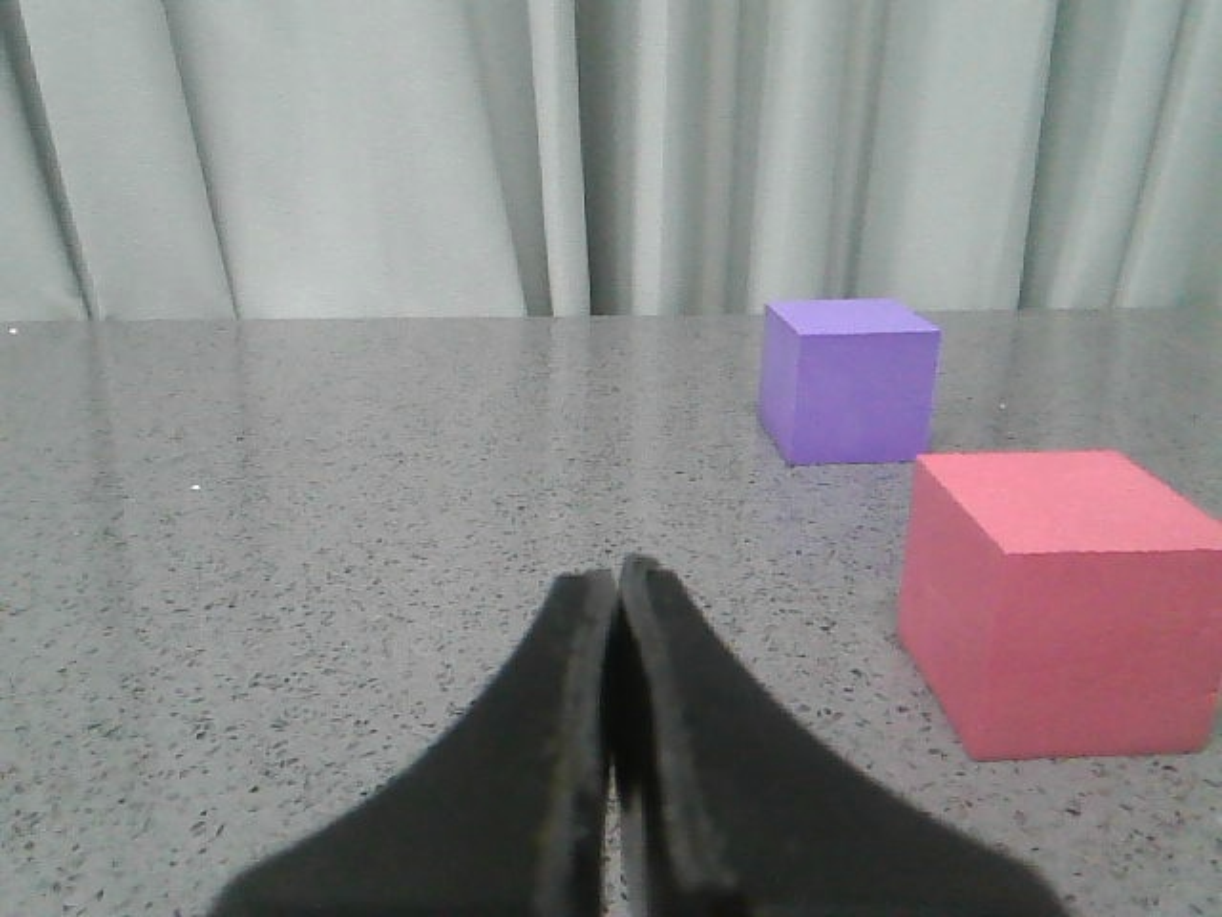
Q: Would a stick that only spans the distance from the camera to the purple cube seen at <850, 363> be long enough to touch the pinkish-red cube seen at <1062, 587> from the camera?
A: yes
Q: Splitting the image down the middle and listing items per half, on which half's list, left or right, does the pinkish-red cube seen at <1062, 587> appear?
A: right
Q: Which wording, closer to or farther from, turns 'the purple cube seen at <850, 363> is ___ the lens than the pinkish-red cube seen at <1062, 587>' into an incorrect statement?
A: closer to
